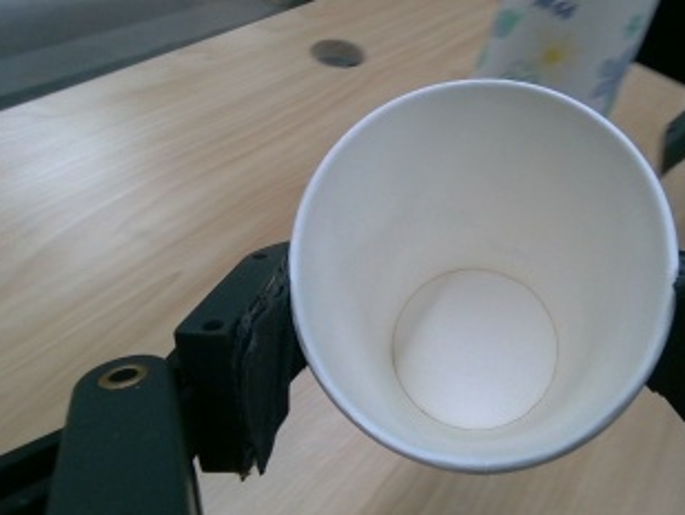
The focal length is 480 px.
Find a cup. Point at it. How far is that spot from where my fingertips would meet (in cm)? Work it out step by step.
Where the fingertips would meet: at (462, 293), depth ~ 11.2 cm
Cup: at (479, 271), depth ~ 14.6 cm
Ahead = object depth - fingertip depth = 14.6 - 11.2 = 3.4 cm
Right of the fingertips ~ 0.9 cm
Down from the fingertips ~ -0.5 cm
Straight-line distance = sqrt(ahead**2 + right**2 + down**2) = sqrt(3.4**2 + 0.9**2 + (-0.5)**2) = 3.6 cm
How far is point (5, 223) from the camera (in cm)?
26.1
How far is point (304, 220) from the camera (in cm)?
9.1
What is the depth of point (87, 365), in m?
0.220
